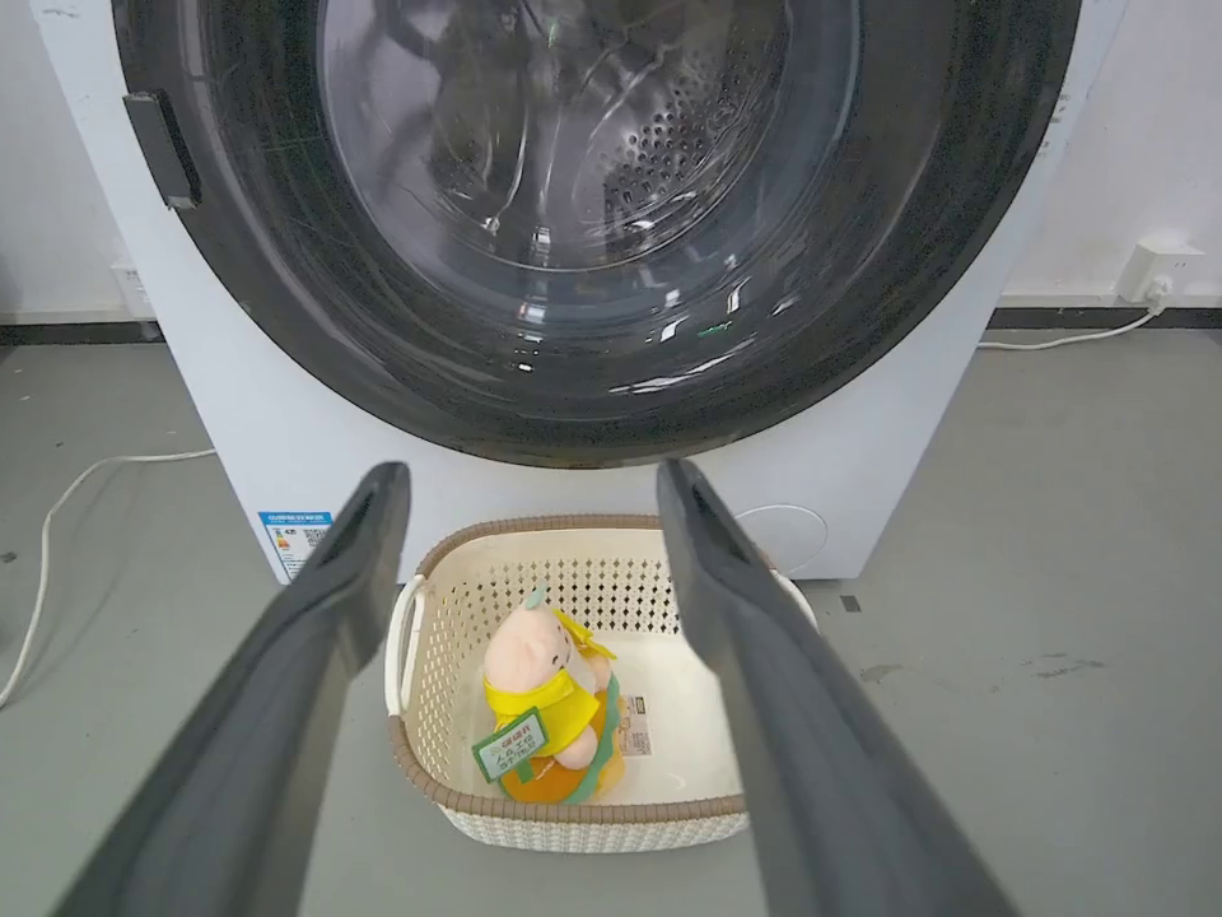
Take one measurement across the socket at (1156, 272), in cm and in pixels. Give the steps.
Actual size ≈ 10.4 cm
Edges: (1139, 302), (1175, 241)
Size in pixels = √((1175 - 1139)² + (302 - 241)²) = 71 px
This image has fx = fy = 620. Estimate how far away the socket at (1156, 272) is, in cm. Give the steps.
Distance from the camera = focal length · actual size / size in pixels = 620 · 10.4 / 71 = 90.8 cm
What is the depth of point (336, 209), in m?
0.392
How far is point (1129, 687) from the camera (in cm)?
57.0
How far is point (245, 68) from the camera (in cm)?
33.8
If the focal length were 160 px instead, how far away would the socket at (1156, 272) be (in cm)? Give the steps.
Distance from the camera = focal length · actual size / size in pixels = 160 · 10.4 / 71 = 23.4 cm
